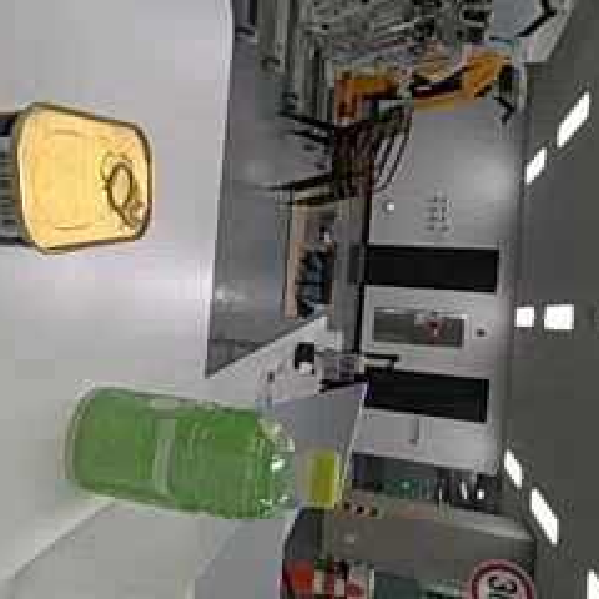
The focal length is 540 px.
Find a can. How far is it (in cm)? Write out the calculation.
Pixel: (36, 173)
Edges: (37, 106), (37, 248)
Span in the image = 248 - 106 = 142 px
True span ≈ 5.2 cm
Depth = focal length · true span / span in the image = 540 · 5.2 / 142 = 19.8 cm
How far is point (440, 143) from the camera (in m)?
7.449
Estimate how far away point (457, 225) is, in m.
7.455
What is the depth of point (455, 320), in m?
7.541
